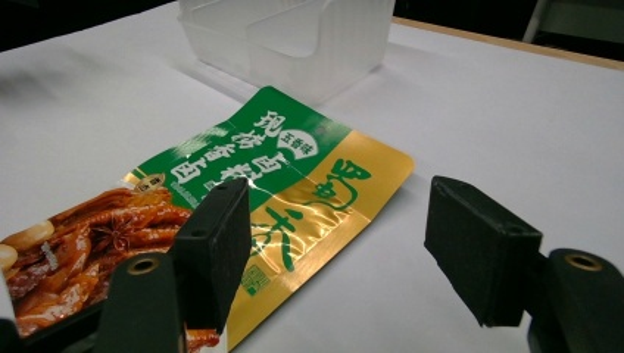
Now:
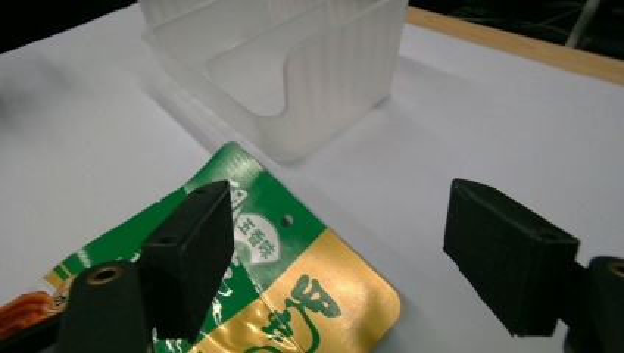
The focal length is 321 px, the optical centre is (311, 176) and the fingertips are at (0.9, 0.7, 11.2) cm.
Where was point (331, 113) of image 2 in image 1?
[344, 66]
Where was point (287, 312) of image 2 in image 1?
[329, 182]
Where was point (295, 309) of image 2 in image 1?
[335, 180]
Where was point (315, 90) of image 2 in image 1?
[336, 43]
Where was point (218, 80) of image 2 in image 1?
[254, 38]
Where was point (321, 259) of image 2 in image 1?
[352, 147]
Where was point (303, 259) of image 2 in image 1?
[337, 150]
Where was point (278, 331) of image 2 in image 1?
[324, 194]
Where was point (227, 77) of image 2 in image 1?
[262, 37]
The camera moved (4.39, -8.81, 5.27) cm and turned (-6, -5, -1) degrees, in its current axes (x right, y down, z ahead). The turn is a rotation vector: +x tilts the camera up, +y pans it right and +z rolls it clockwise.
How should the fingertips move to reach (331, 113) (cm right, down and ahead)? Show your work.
Same point in image 1: (344, 66)
Lens distortion: small
Corrected for the turn = (344, 66) rotated by (6, 5, 1) degrees = (377, 26)
Parallax in y = 26 - 113 = -87 px
Pixels from centre = 26 - 176 = -150 px
Depth = (focal length · move down - pixels from centre · move ahead) / parallax = (321 · (-8.81) - (-150) · 5.27) / (-87) = (-2828.01 - (-790.5)) / (-87) = -2037.51 / (-87) = 23.4 cm
Right of the camera = (x - centre x) · depth / focal length = (331 - 311) · 23.4 / 321 = 1.5 cm
Down from the camera = (y - centre y) · depth / focal length = (113 - 176) · 23.4 / 321 = -4.6 cm
Offset = (right, down, depth) - fingertips = (1.5, -4.6, 23.4) - (0.9, 0.7, 11.2) = (0.6, -5.3, 12.2) cm
Is that point where the fingertips would close? no
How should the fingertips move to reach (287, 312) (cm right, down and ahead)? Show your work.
Same point in image 1: (329, 182)
Lens distortion: small
Corrected for the turn = (329, 182) rotated by (6, 5, 1) degrees = (358, 149)
Parallax in y = 149 - 312 = -163 px
Pixels from centre = 149 - 176 = -27 px
Depth = (focal length · move down - pixels from centre · move ahead) / parallax = (321 · (-8.81) - (-27) · 5.27) / (-163) = (-2828.01 - (-142.29)) / (-163) = -2685.72 / (-163) = 16.5 cm
Right of the camera = (x - centre x) · depth / focal length = (287 - 311) · 16.5 / 321 = -1.2 cm
Down from the camera = (y - centre y) · depth / focal length = (312 - 176) · 16.5 / 321 = 7.0 cm
Offset = (right, down, depth) - fingertips = (-1.2, 7.0, 16.5) - (0.9, 0.7, 11.2) = (-2.1, 6.3, 5.3) cm
Is that point where the fingertips would close? no
